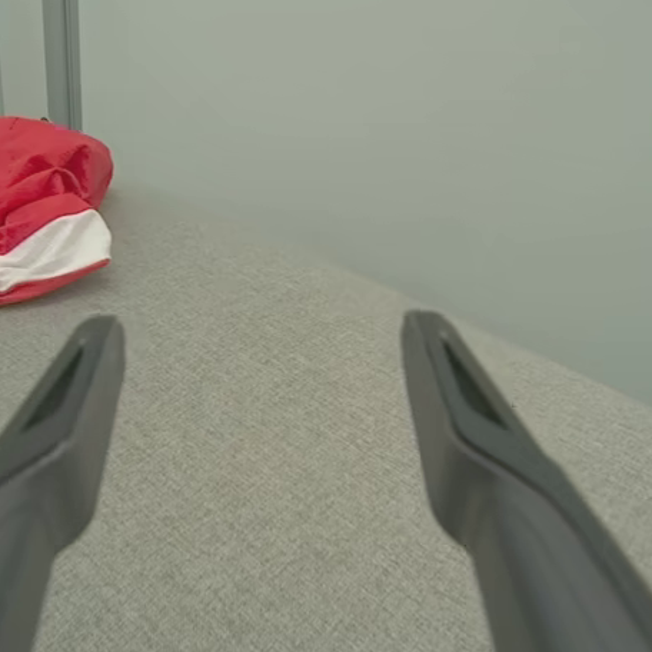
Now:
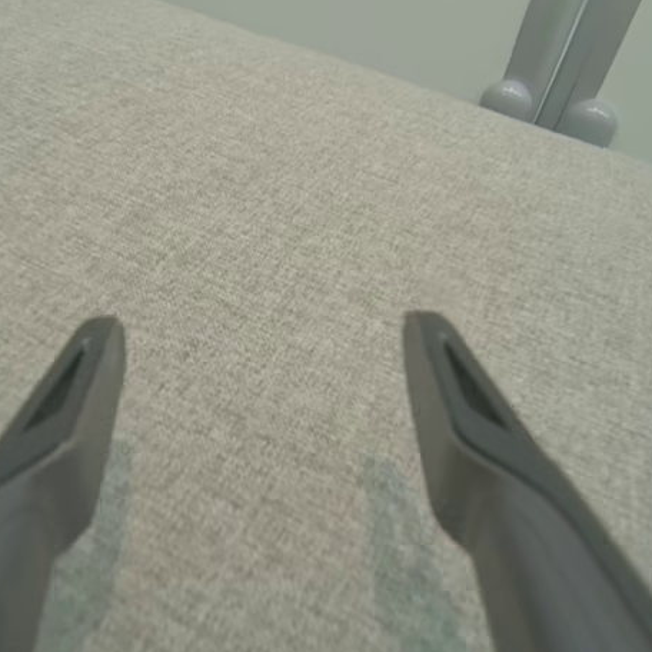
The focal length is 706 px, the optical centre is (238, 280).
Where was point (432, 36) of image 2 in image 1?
out of view
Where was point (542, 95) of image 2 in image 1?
out of view
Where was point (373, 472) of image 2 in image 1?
out of view
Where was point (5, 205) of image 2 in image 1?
hidden
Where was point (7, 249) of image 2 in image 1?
hidden
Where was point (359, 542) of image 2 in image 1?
out of view
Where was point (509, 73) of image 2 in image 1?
out of view
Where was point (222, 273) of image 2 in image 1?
out of view
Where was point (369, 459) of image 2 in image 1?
out of view
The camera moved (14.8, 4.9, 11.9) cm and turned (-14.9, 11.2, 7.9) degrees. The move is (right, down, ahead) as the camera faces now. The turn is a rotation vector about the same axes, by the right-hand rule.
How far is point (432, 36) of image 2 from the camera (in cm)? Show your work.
In image 1: out of view, so can't triangulate
Depth: about 55.5 cm
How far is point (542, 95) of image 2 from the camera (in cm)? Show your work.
In image 1: out of view, so can't triangulate
Depth: about 54.8 cm
